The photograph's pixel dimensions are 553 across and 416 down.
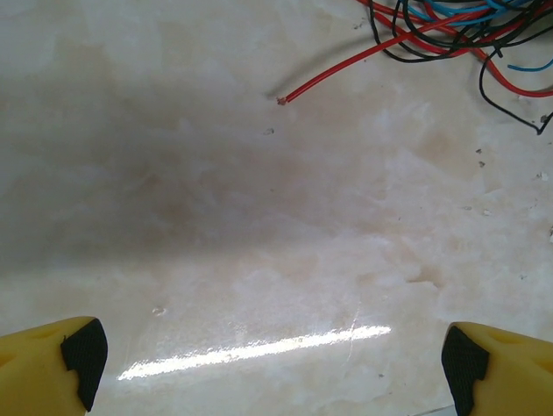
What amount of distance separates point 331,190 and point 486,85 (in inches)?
5.13

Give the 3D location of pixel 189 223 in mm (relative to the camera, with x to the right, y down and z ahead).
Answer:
(-44, 8, 172)

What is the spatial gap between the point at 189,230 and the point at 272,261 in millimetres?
46

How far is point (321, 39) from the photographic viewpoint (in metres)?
0.192

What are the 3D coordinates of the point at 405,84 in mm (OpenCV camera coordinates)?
(77, -74, 207)

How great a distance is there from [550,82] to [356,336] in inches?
8.61

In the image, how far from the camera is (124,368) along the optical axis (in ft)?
0.537

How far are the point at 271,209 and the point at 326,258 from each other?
4.2cm

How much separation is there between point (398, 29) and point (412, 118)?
53 millimetres

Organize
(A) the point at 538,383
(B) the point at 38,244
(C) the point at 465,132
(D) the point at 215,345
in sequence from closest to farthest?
(A) the point at 538,383 < (B) the point at 38,244 < (D) the point at 215,345 < (C) the point at 465,132

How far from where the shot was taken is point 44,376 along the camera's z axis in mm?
71

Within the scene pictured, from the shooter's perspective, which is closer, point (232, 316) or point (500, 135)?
point (232, 316)

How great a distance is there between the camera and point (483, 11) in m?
0.213

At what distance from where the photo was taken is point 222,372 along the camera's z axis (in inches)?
6.96

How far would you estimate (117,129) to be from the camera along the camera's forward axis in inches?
6.42

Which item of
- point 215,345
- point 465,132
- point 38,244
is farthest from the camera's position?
point 465,132

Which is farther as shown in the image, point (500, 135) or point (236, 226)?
point (500, 135)

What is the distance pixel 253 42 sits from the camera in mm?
181

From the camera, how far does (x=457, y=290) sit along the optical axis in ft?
0.715

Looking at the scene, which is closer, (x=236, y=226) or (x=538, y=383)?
(x=538, y=383)

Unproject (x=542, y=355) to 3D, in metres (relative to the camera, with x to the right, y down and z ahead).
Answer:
(0.056, 0.031, 0.072)

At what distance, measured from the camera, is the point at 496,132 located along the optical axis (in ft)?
0.743

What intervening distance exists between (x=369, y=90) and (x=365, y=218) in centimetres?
7.4
